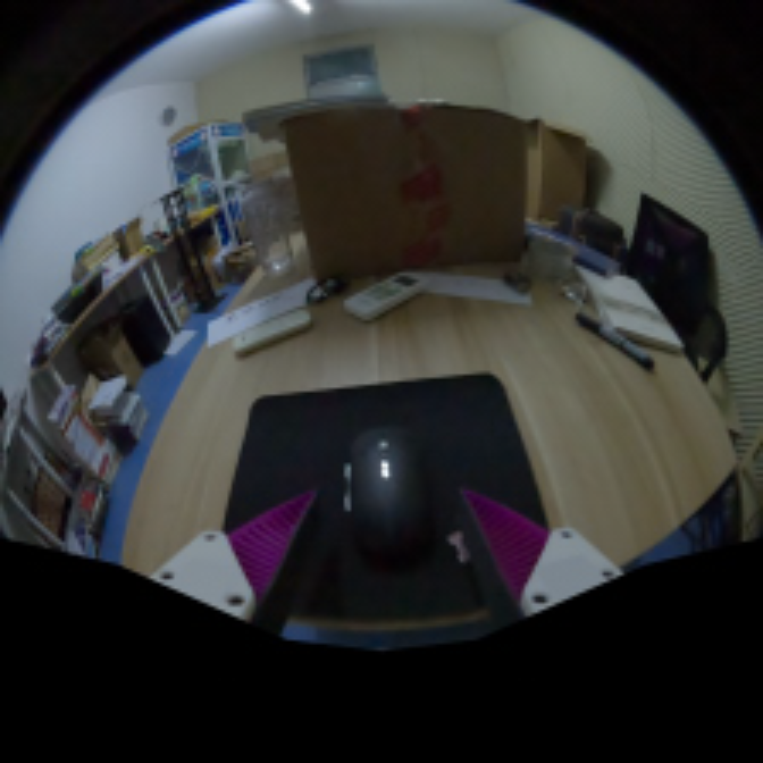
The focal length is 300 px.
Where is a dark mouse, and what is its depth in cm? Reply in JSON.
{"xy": [393, 526], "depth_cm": 16.3}
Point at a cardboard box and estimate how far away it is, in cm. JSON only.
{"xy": [379, 189], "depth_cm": 39.4}
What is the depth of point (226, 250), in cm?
250.4
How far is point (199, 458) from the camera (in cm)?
25.9
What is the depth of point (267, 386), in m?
0.33
